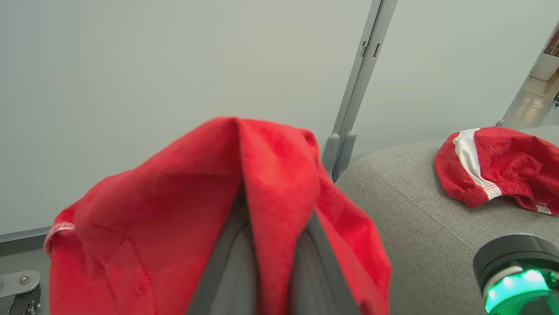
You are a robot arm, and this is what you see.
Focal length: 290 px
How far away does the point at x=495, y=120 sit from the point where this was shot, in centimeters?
about 137.5 centimeters
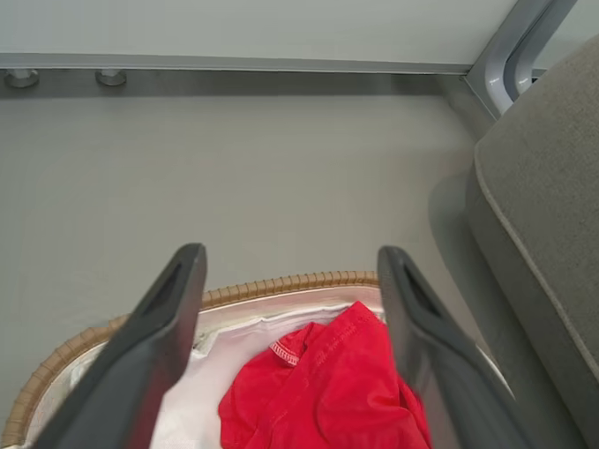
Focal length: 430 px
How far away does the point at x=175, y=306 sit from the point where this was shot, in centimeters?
about 8.3 centimeters
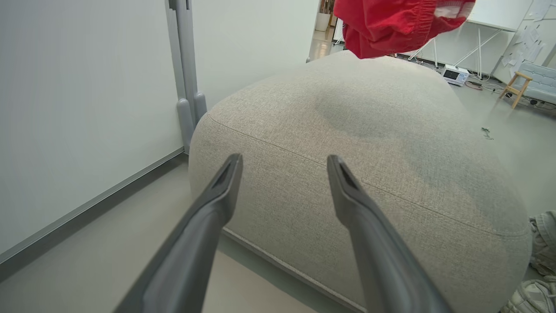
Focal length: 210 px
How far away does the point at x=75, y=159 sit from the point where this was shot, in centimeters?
about 42.3 centimeters
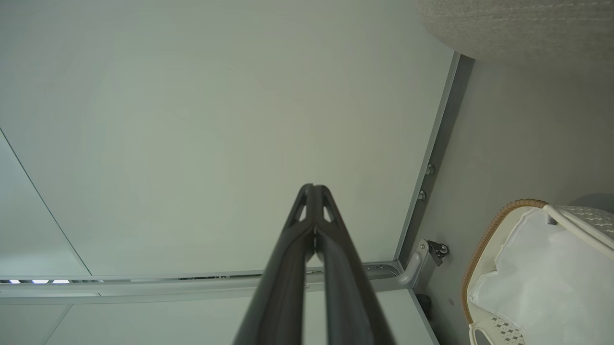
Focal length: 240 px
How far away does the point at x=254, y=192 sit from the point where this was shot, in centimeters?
about 72.0 centimeters
